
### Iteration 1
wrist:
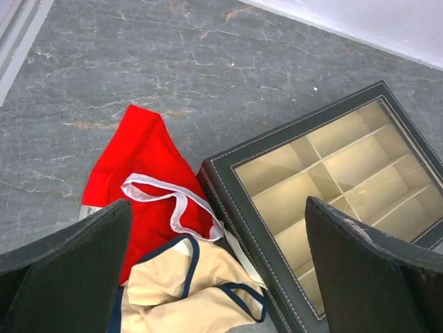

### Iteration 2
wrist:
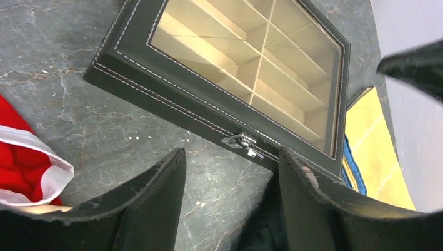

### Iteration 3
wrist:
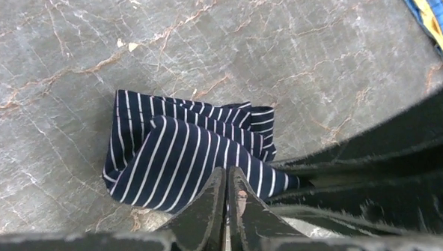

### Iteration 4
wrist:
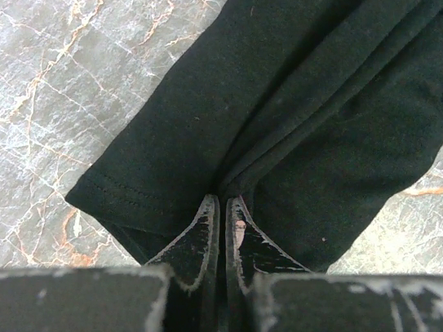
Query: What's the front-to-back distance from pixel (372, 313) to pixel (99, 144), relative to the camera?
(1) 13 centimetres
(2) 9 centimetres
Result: 1
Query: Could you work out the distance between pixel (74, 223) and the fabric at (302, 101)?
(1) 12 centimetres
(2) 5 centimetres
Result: 1
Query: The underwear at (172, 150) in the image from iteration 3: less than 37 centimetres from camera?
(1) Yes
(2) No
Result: 1
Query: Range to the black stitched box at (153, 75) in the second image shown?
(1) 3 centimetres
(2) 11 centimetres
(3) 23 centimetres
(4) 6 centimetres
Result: 3
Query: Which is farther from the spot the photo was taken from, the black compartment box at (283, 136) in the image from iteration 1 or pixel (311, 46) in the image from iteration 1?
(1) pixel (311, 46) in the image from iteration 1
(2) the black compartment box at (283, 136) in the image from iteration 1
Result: 1
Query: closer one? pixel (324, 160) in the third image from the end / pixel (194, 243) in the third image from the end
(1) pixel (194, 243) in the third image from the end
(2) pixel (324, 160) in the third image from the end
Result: 1
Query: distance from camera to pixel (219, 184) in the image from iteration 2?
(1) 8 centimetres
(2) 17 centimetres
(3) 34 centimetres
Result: 3
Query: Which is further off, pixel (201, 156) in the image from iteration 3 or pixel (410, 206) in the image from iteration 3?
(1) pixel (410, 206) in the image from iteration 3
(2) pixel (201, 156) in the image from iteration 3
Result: 2
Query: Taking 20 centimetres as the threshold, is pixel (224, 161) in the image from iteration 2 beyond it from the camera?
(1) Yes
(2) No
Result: 1
